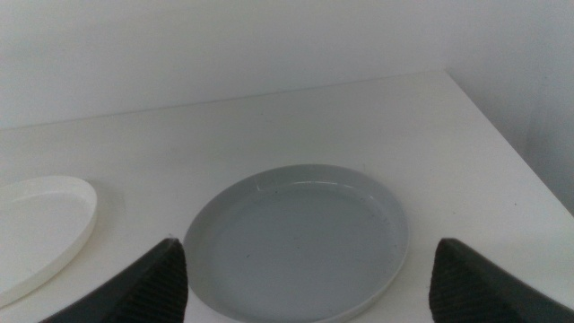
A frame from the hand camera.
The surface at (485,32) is 51 millimetres above the work surface.
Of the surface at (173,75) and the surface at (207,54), the surface at (207,54) is higher.
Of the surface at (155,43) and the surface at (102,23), the surface at (102,23) is higher.
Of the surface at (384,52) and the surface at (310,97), the surface at (310,97) is lower.
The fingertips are 150 millimetres off the work surface.
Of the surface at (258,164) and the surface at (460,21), the surface at (258,164) is lower.
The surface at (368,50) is 48 millimetres above the work surface.
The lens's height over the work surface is 240 millimetres.
